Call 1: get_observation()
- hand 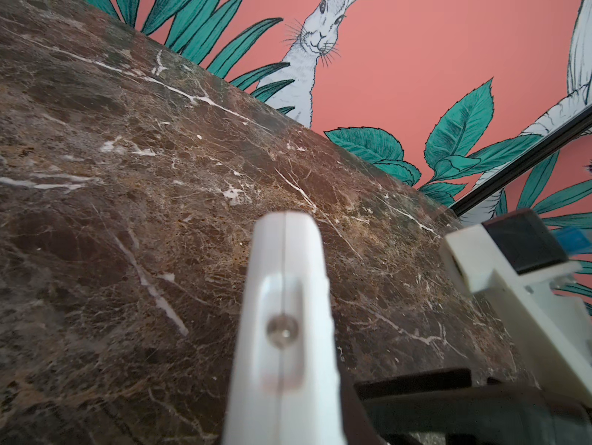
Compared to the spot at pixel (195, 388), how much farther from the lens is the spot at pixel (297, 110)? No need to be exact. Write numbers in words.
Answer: Three hundred fifty-two millimetres.
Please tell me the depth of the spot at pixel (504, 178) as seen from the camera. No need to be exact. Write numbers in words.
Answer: Seven hundred twenty-six millimetres.
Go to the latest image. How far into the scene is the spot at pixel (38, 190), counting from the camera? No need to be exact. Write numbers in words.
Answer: One hundred seventy-one millimetres.
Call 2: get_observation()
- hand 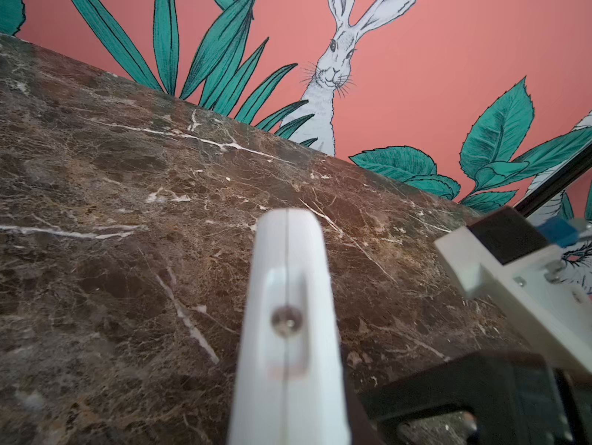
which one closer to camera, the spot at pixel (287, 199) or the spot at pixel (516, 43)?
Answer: The spot at pixel (287, 199).
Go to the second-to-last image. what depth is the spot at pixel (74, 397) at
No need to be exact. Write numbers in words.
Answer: One hundred thirty millimetres.
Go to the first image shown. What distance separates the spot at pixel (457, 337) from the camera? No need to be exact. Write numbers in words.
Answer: Three hundred seventy-one millimetres.
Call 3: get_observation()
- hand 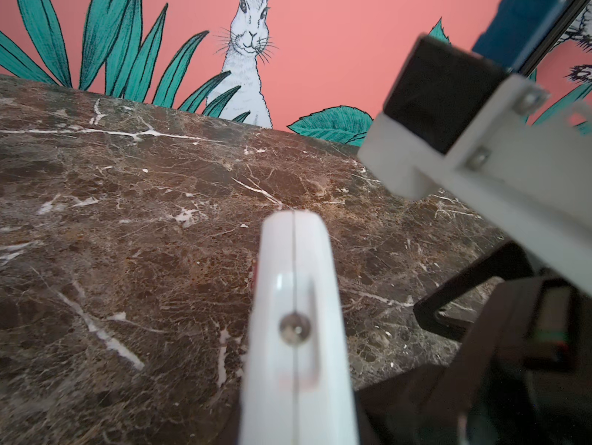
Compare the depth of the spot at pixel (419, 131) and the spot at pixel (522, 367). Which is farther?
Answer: The spot at pixel (419, 131).
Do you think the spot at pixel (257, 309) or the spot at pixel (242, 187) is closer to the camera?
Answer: The spot at pixel (257, 309).
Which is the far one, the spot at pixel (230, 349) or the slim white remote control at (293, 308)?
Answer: The spot at pixel (230, 349).
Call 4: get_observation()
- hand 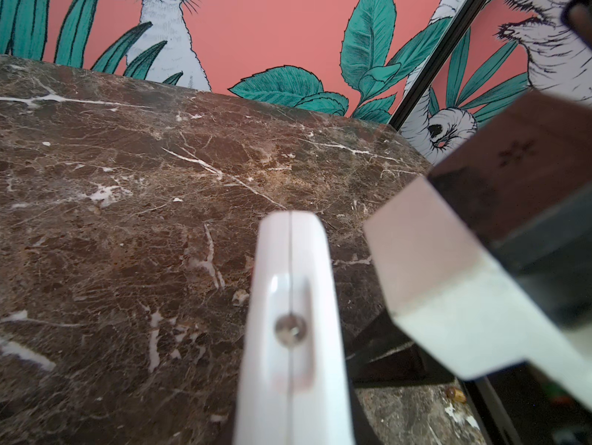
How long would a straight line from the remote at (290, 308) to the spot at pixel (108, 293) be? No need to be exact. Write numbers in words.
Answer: One hundred eighty-eight millimetres.
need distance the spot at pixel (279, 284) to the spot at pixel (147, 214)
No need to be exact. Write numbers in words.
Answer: Two hundred twenty-five millimetres.
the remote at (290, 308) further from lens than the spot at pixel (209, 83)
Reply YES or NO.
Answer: NO.
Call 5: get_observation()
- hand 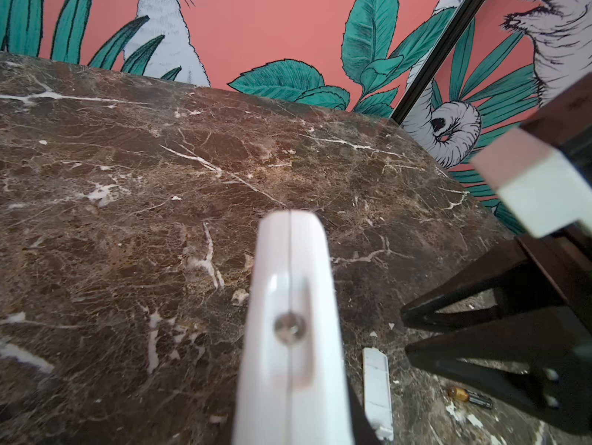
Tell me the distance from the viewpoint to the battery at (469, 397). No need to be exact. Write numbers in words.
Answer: Seventy-one millimetres.
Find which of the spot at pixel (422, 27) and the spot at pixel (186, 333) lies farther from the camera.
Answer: The spot at pixel (422, 27).
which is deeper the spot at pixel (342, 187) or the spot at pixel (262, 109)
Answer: The spot at pixel (262, 109).
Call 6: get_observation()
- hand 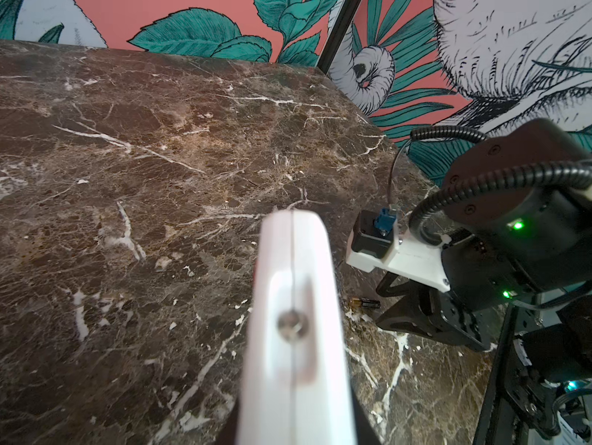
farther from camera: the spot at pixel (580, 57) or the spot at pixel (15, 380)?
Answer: The spot at pixel (580, 57).
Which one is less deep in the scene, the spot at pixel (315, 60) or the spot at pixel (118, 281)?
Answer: The spot at pixel (118, 281).
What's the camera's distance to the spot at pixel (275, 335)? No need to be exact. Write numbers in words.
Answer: Sixty-four millimetres.
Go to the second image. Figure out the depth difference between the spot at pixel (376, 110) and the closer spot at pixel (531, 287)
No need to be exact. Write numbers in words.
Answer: Three hundred eighty-nine millimetres.
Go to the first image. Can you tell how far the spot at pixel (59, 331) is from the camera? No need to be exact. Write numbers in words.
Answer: One hundred forty millimetres.
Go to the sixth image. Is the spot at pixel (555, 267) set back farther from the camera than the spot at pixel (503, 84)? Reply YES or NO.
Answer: NO.
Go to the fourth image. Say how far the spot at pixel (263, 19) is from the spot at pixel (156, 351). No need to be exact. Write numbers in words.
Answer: Five hundred twelve millimetres.
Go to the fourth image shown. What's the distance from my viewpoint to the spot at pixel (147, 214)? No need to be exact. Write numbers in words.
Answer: Two hundred forty-three millimetres.
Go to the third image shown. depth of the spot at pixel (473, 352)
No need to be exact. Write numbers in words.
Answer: Sixty-four millimetres.
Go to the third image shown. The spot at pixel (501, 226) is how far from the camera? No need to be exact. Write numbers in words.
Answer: Seventy-one millimetres.
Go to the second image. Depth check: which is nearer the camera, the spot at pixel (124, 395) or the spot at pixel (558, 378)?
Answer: The spot at pixel (558, 378).
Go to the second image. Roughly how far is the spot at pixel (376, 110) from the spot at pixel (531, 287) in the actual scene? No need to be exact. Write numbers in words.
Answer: Four hundred sixty-three millimetres.
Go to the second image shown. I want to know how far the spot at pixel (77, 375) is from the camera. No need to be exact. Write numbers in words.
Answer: One hundred fifty-four millimetres.
